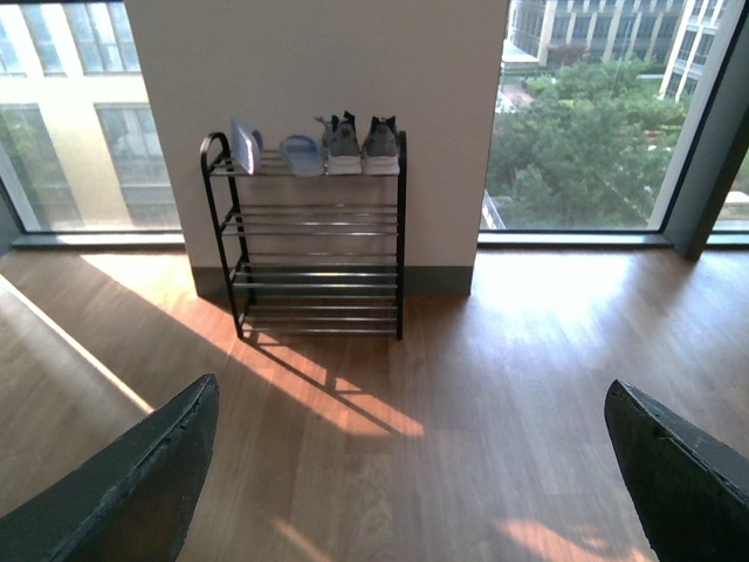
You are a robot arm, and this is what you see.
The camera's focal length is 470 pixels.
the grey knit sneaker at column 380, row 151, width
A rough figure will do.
8 centimetres

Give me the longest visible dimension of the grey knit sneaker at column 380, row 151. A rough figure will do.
13 centimetres

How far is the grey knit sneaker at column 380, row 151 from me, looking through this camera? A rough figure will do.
112 centimetres

